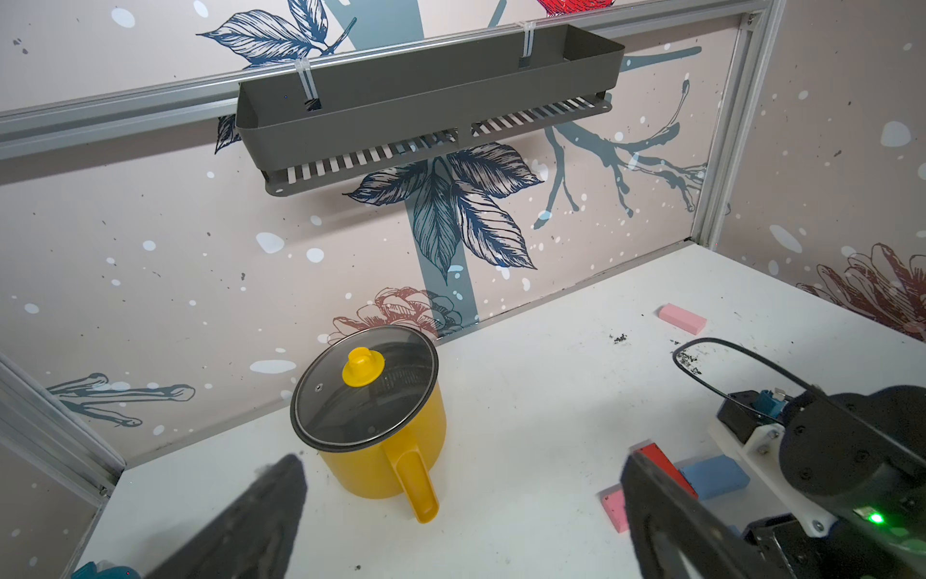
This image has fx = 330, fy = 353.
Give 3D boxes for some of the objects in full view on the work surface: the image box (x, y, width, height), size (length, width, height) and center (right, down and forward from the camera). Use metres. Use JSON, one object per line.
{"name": "yellow pot", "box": [291, 326, 155, 197], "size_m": [0.169, 0.164, 0.155], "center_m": [-0.101, 0.140, 0.401]}

